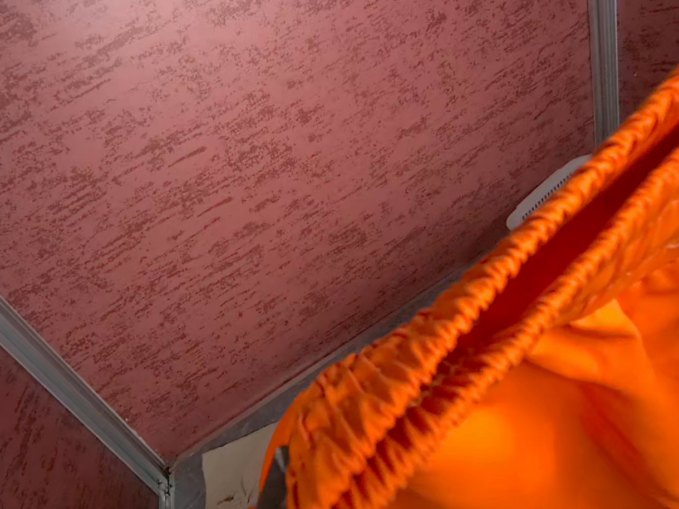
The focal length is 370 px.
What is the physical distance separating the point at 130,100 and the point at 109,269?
252 mm

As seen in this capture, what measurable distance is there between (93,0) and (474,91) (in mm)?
645

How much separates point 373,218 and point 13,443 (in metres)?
0.65

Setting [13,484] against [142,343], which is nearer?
[13,484]

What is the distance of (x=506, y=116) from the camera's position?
0.80 metres

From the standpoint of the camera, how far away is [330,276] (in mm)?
760

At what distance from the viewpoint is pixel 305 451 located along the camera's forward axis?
0.08 metres

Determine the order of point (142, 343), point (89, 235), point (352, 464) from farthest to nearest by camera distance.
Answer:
point (142, 343) → point (89, 235) → point (352, 464)

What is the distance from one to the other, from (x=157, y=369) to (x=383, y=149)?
1.872 ft

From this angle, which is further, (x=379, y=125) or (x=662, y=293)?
(x=379, y=125)

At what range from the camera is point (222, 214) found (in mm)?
626

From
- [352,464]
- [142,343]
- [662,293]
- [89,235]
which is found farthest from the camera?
[142,343]

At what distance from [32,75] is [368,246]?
0.59 meters

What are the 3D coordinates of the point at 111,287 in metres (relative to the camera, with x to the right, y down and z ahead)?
(-0.381, 0.051, 0.594)

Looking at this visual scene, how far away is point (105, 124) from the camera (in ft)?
1.68

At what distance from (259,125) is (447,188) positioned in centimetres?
41.2

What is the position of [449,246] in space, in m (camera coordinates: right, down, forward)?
(0.240, -0.017, 0.862)

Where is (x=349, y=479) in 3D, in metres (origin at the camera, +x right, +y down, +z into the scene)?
(0.001, 0.038, 0.069)

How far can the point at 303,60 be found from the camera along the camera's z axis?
0.59 meters

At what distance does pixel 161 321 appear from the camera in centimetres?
65.0

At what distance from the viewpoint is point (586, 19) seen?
2.614ft

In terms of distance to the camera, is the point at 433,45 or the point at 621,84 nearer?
the point at 433,45

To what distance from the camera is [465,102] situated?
0.74 meters
